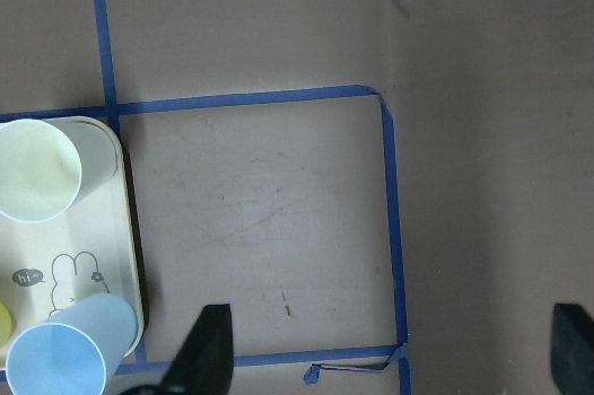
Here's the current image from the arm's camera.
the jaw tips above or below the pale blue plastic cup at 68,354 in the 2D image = above
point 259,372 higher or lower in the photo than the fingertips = lower
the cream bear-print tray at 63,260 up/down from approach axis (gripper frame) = down by 10 centimeters
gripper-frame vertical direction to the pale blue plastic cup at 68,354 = down
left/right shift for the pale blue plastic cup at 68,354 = left by 26 centimeters
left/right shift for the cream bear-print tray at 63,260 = left by 28 centimeters
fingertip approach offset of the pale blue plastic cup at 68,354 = 27 centimeters
